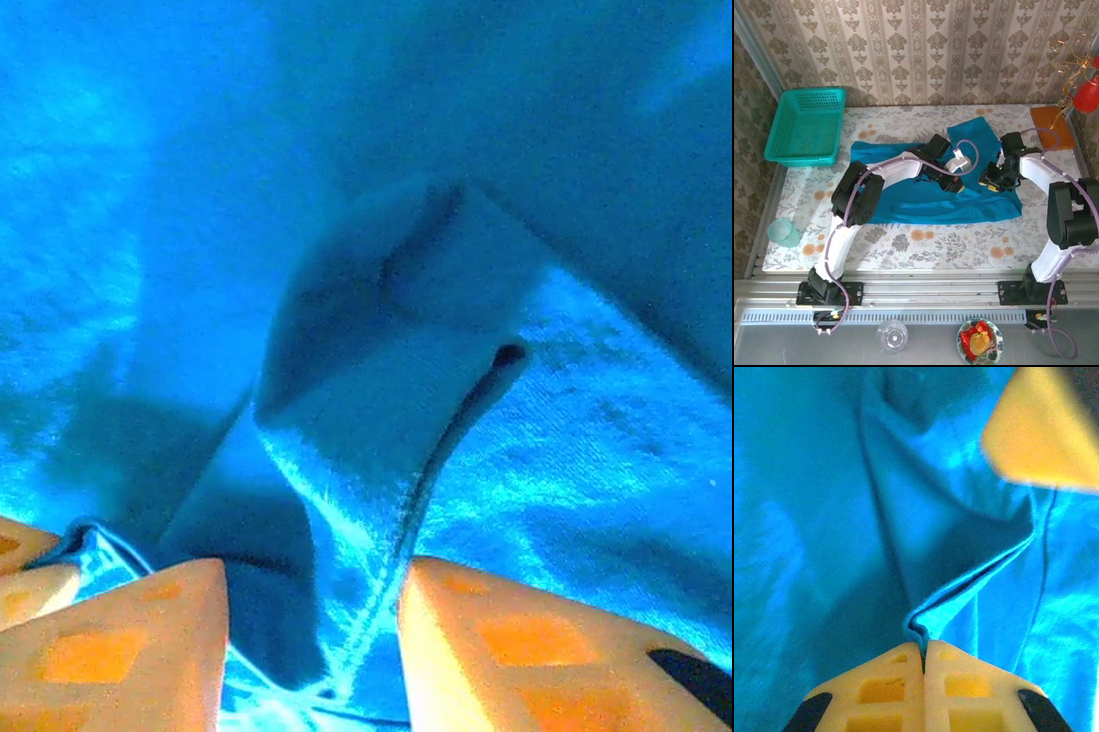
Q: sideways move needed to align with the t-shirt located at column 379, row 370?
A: 1.1 centimetres right
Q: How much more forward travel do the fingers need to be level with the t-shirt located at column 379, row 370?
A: 2.2 centimetres
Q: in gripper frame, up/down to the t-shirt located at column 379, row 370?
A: 2.6 centimetres up
